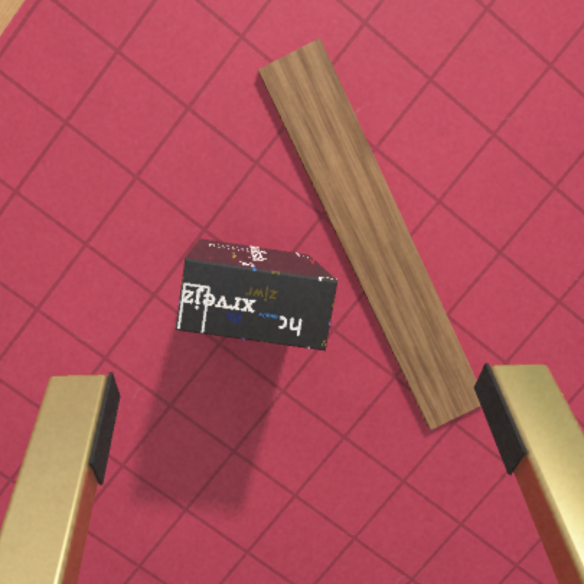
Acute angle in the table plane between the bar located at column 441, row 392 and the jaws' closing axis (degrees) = 65
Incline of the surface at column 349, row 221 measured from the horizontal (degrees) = 0
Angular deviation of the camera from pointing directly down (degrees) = 13
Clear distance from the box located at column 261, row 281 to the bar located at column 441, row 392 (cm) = 1.7
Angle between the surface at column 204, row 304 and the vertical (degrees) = 90
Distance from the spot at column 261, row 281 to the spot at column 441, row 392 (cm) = 14.2
